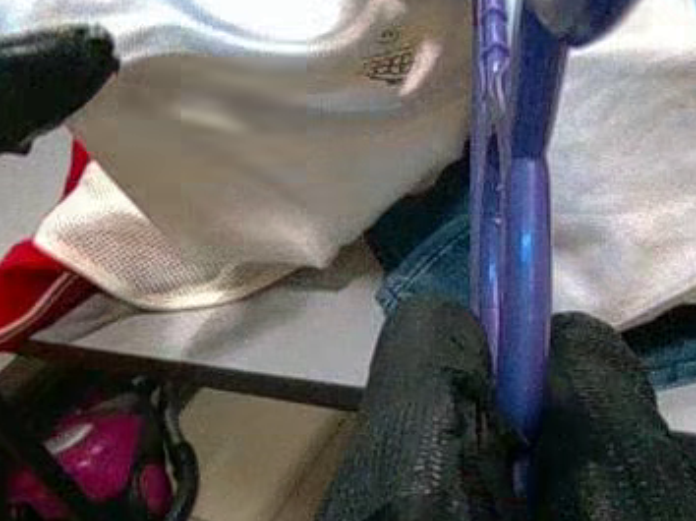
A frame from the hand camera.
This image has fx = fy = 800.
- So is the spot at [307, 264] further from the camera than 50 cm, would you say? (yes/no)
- no
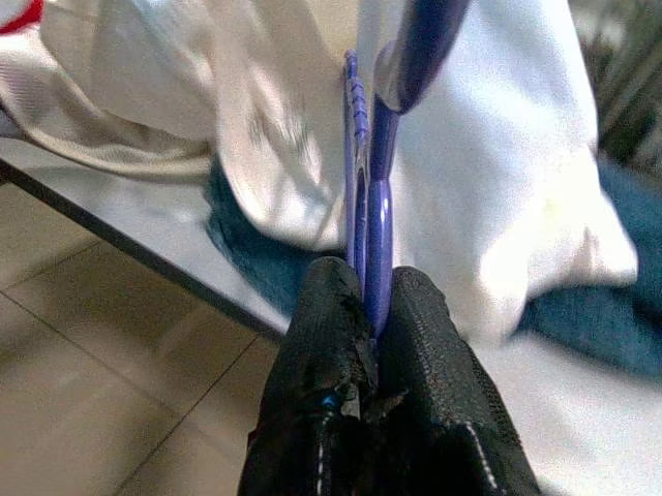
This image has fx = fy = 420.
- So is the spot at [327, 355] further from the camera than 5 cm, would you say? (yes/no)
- yes
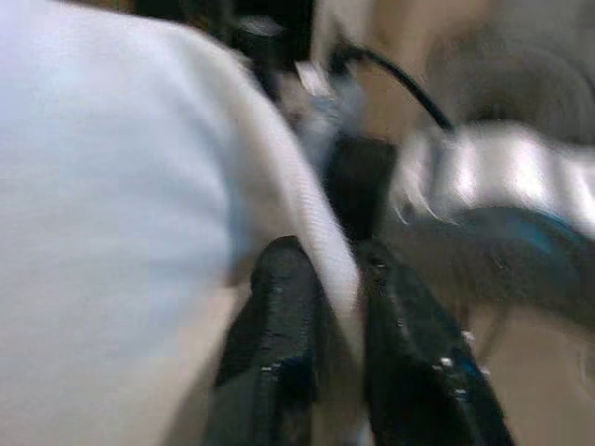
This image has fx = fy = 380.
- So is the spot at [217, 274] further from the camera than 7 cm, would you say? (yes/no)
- yes
